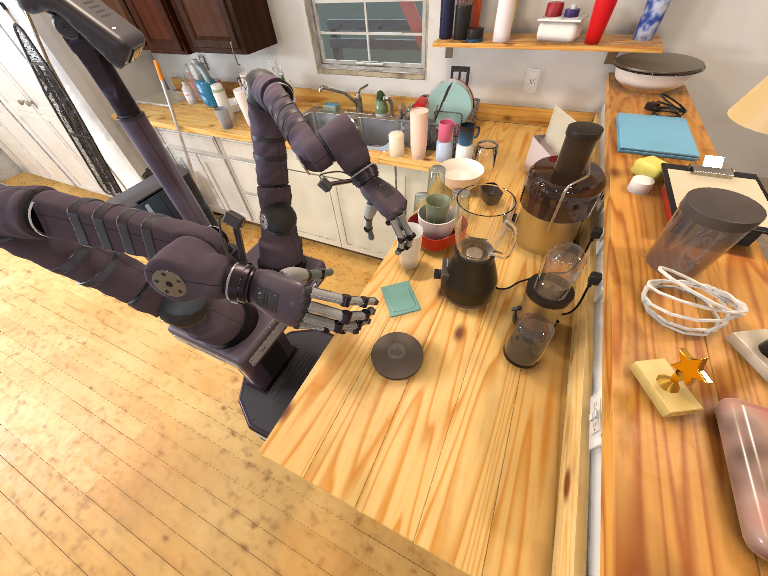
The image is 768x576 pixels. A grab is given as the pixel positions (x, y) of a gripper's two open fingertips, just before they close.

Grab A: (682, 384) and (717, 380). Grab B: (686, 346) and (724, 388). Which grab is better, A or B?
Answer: A

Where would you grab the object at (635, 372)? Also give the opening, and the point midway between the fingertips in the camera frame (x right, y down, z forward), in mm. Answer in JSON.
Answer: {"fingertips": [[677, 348], [700, 392]], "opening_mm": 70, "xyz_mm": [440, 117, 444]}

